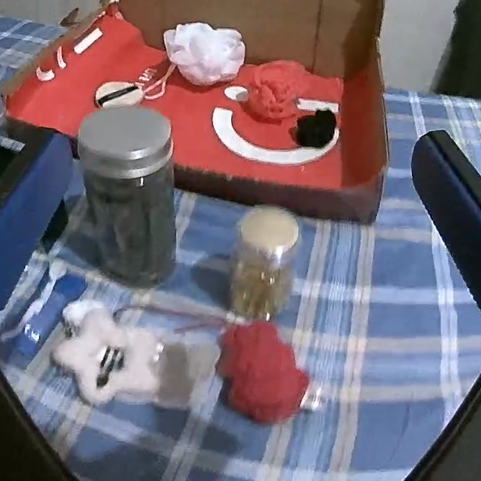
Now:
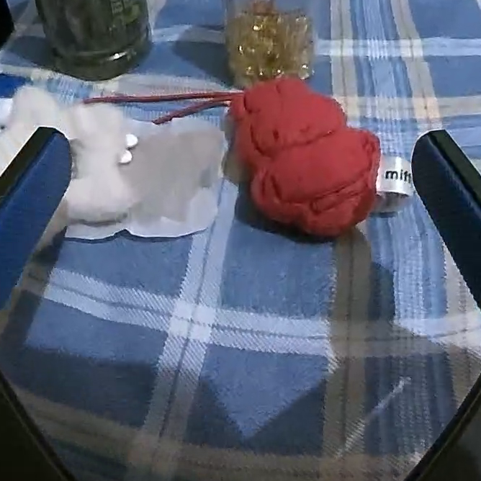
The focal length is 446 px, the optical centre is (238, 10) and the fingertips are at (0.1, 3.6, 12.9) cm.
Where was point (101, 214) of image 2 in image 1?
[138, 390]
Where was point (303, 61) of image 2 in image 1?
[280, 303]
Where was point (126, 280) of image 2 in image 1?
[149, 428]
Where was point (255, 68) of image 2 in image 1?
[246, 305]
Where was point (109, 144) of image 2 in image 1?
[145, 349]
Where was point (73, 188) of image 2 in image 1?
[121, 375]
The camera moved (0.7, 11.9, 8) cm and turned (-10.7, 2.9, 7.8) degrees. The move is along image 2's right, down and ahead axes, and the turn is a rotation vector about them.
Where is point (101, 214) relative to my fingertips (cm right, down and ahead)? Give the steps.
In image 1: (138, 390)
Lens distortion: too large to triangulate
Estimated depth ≈ 13.4 cm
Right of the camera ≈ -4.6 cm
Down from the camera ≈ 6.9 cm
Offset = (right, down, depth) - fingertips = (-4.6, 6.9, 13.4) - (0.1, 3.6, 12.9) = (-4.7, 3.3, 0.5) cm
Between the fingers? no
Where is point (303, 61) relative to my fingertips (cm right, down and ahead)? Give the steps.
In image 1: (280, 303)
Lens distortion: too large to triangulate
Estimated depth ≈ 20.1 cm
Right of the camera = (x - centre x) × depth / focal length = (303 - 238) × 20.1 / 446 = 2.9 cm
Down from the camera = (y - centre y) × depth / focal length = (61 - 10) × 20.1 / 446 = 2.3 cm
Offset = (right, down, depth) - fingertips = (2.9, 2.3, 20.1) - (0.1, 3.6, 12.9) = (2.8, -1.3, 7.2) cm
Between the fingers? no
